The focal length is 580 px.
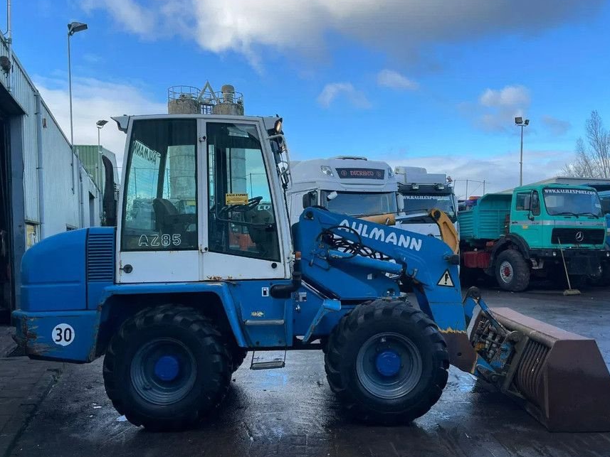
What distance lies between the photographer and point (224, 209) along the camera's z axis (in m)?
5.28

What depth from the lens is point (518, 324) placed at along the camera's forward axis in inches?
239

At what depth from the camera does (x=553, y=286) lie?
732 inches

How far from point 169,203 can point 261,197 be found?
836 mm

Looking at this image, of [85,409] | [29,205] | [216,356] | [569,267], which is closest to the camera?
[216,356]

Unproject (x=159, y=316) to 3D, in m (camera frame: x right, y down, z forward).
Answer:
(-1.27, 0.77, 5.03)

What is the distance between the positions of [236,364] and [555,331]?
10.7 feet

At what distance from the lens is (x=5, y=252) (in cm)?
1167

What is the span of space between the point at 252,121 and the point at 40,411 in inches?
144

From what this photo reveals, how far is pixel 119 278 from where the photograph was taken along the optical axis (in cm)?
522

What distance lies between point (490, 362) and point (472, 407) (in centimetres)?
50

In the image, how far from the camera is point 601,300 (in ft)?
47.8

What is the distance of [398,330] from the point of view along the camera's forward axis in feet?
16.9

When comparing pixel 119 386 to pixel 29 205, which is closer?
pixel 119 386

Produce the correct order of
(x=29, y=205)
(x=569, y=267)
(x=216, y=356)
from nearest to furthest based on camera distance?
(x=216, y=356) → (x=29, y=205) → (x=569, y=267)

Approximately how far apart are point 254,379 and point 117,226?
9.08 feet

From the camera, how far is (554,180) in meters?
23.2

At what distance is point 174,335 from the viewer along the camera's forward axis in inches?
199

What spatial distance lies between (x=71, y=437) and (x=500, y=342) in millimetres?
4213

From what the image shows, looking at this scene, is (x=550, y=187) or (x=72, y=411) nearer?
(x=72, y=411)

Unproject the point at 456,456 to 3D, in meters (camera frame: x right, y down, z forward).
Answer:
(1.19, 1.80, 4.51)

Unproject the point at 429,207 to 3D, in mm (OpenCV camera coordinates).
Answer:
(3491, -598, 16176)
